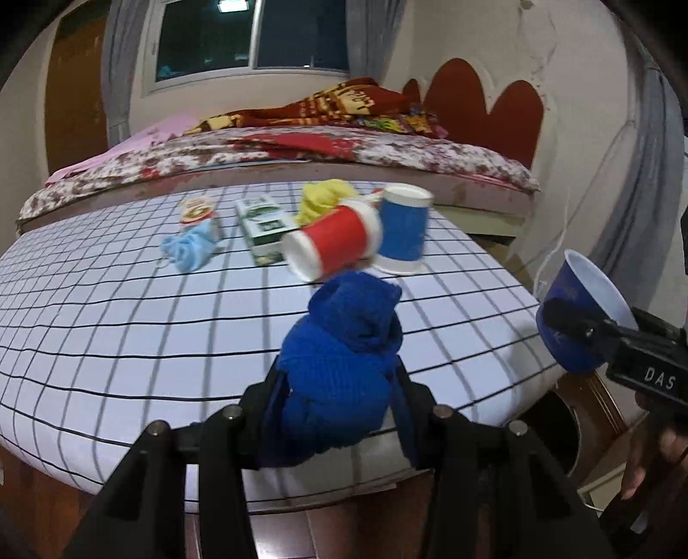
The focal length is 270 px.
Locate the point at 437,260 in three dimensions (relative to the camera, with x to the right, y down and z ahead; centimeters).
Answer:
(12.2, -3.9, 30.3)

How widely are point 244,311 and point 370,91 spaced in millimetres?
1562

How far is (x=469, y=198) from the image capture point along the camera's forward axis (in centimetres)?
73.0

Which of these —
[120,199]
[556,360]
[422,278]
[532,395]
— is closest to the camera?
[556,360]

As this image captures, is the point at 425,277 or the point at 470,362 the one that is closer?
the point at 470,362

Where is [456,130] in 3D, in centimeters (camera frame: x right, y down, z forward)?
(65.8, -88.7, 113.2)

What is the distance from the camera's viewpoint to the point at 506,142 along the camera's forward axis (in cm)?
84.3

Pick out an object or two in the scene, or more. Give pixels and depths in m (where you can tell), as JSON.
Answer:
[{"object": "green carton", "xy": [262, 224], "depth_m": 0.272}, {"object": "red cup", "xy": [336, 241], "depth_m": 0.231}, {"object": "upturned blue cup", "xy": [404, 232], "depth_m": 0.248}, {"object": "light blue mask", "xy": [191, 250], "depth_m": 0.254}, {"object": "small carton", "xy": [198, 211], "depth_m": 0.310}, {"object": "checked table", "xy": [108, 301]}]

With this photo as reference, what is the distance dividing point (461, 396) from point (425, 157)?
0.669 m

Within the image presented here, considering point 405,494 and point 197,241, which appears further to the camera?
point 405,494

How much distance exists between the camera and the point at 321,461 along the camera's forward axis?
0.419ft

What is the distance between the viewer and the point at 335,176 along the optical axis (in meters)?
0.592

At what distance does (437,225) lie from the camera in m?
0.393

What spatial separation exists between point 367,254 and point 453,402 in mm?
164

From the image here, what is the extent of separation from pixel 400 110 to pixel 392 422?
150.9 cm

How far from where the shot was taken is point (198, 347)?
18.1 cm

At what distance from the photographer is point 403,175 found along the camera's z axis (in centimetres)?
63.3

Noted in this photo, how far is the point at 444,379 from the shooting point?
0.172 metres
